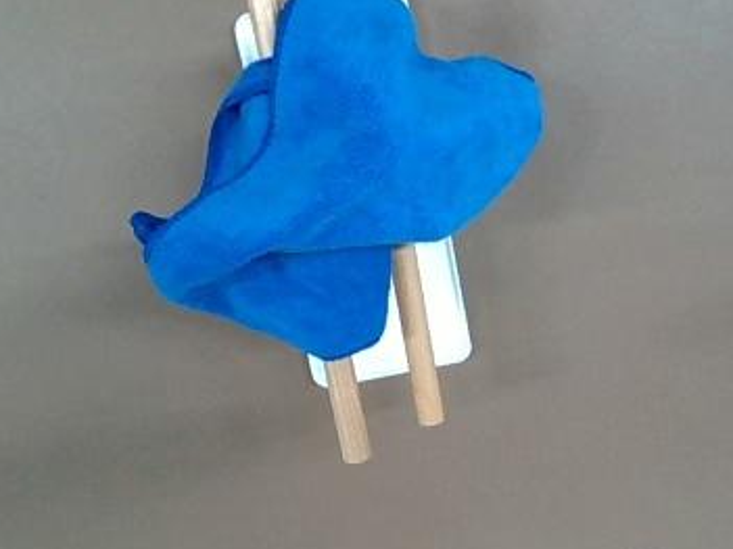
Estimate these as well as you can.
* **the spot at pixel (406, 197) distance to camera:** 0.347 m
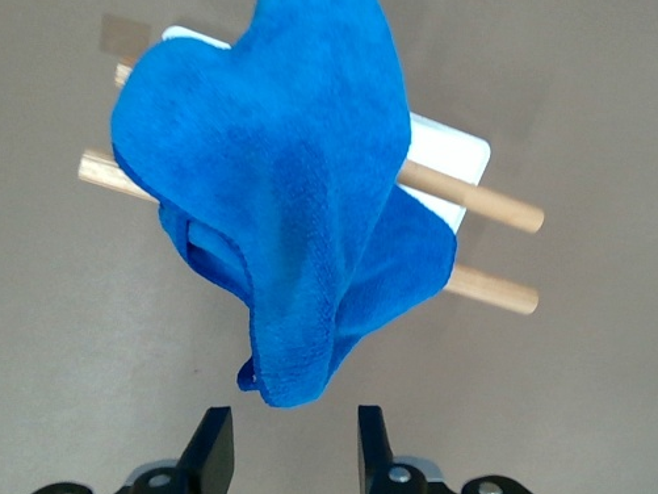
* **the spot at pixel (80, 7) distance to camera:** 0.315 m
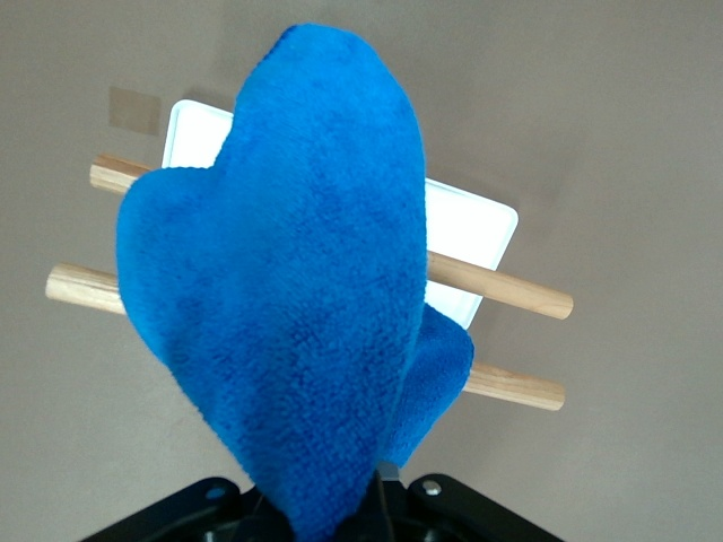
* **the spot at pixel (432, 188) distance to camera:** 0.298 m
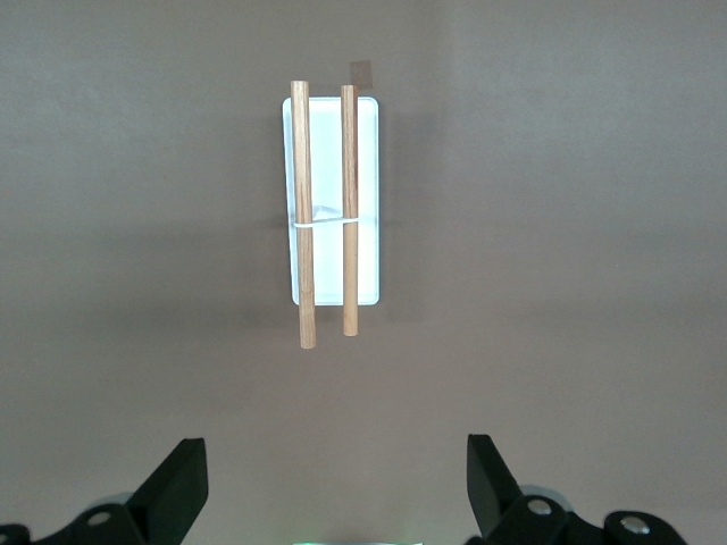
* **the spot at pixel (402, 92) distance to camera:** 0.487 m
